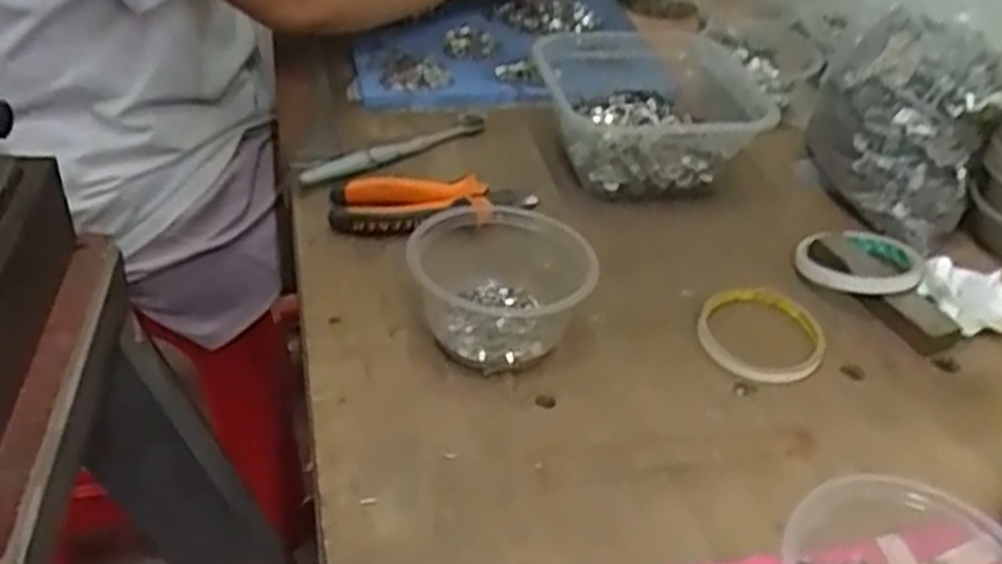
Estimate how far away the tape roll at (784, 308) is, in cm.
62.1
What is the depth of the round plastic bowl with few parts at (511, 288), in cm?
59.4
